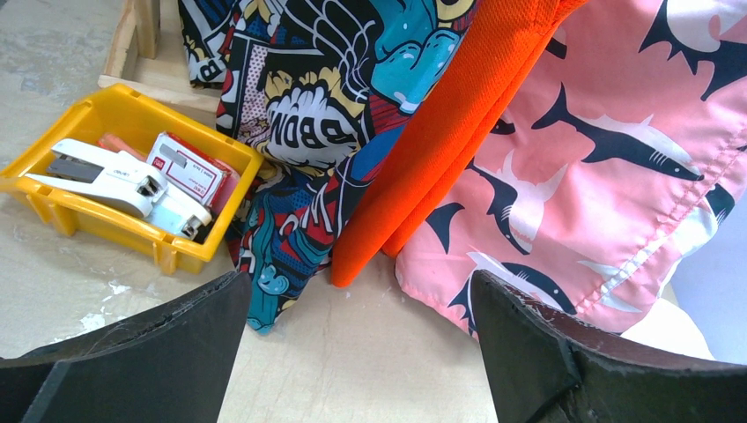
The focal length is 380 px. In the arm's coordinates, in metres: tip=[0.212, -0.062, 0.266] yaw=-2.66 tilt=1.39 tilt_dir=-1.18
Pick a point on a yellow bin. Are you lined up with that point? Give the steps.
Yellow bin: at (114, 212)
Going straight down, the gripper lands at: (247, 371)
Gap right in the image ≈ -0.128 m
Gap up in the image ≈ 0.095 m
Image right, in the arm's axes = (cos(yaw), sin(yaw)) = (cos(-2.66), sin(-2.66)) = (-0.886, -0.463)
Image up, in the arm's axes = (-sin(yaw), cos(yaw)) = (0.463, -0.886)
Move = gap right × image right + gap up × image up = -0.128 × (-0.886, -0.463) + 0.095 × (0.463, -0.886) = (0.157, -0.025) m
Target = tip + move = (0.212, -0.062) + (0.157, -0.025) = (0.369, -0.087) m
Length of the move = √(0.157² + (-0.025)²) = 0.159 m
Lined up (within 0.02 m)? 0.159 ≥ 0.02, so no
